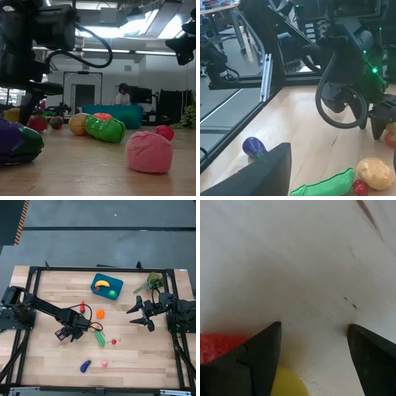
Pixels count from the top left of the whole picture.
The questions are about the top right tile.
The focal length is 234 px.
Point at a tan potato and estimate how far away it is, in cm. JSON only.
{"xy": [374, 173], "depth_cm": 32.0}
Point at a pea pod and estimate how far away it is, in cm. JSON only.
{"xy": [323, 187], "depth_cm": 31.9}
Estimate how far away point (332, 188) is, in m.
0.317
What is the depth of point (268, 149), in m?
0.466
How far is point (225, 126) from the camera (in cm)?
253.6
